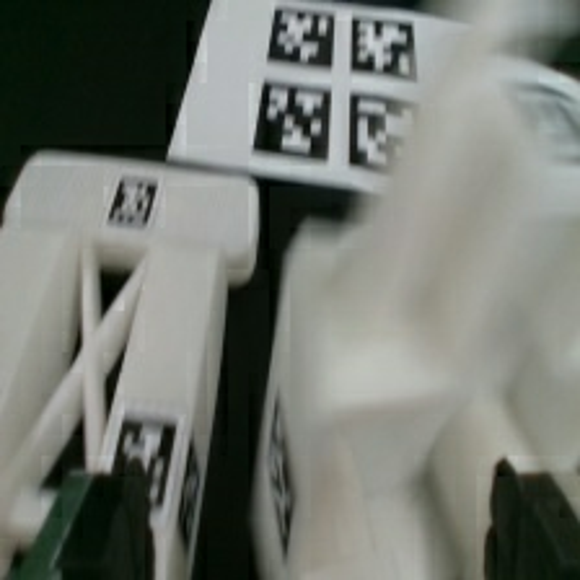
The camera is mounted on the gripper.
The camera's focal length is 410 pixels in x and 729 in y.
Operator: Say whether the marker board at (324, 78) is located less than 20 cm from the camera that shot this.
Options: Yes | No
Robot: No
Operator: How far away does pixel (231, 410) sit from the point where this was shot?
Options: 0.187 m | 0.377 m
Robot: 0.187 m
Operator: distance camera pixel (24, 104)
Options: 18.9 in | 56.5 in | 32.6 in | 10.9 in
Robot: 10.9 in
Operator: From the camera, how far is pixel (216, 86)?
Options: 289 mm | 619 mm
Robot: 289 mm
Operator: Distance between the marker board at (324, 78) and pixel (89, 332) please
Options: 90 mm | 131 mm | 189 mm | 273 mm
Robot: 189 mm
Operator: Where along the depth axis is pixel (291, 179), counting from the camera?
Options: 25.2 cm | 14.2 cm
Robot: 25.2 cm
